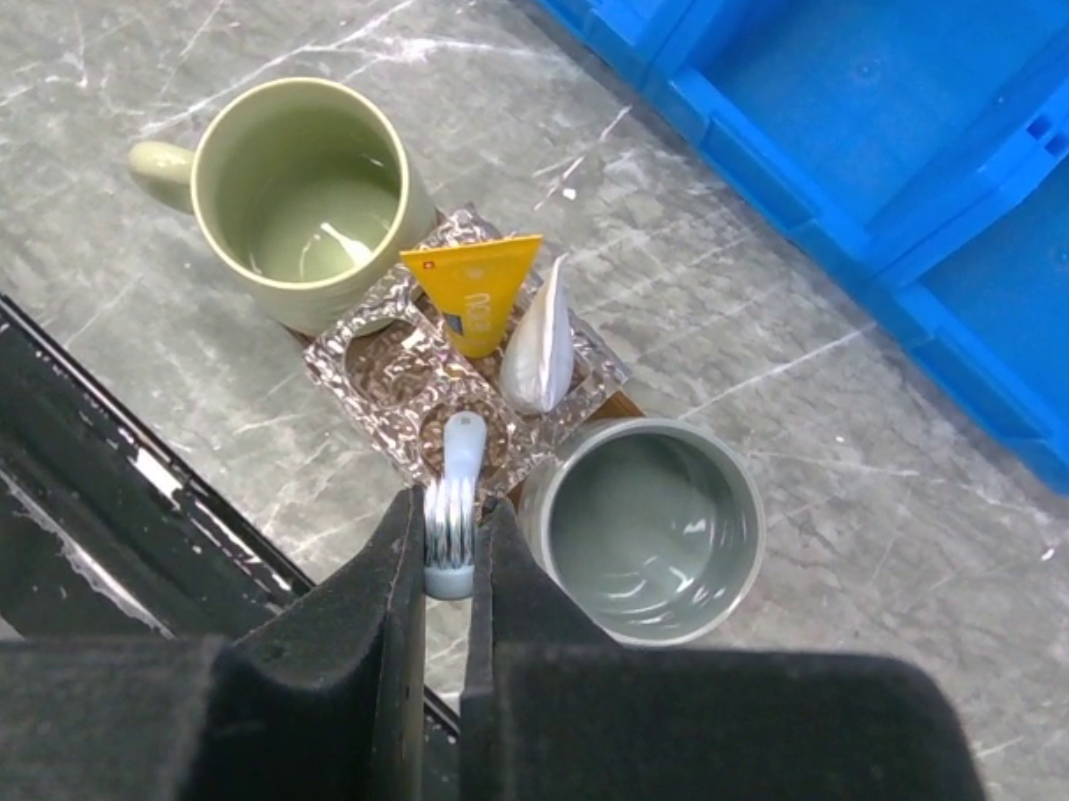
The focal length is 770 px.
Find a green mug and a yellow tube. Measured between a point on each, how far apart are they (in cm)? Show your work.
Green mug: at (299, 187), depth ≈ 38.8 cm
Yellow tube: at (470, 276), depth ≈ 26.6 cm
Difference in the image plane ≈ 11.2 cm
Depth difference = 38.8 - 26.6 = 12.2 cm
Straight-line distance = √(difference in the image plane² + depth difference²) = √(11.2² + 12.2²) = 16.6 cm
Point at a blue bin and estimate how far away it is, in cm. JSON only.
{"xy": [1055, 324], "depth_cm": 41.9}
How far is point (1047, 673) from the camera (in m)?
0.41
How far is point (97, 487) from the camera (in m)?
0.42
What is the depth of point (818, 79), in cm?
43.2
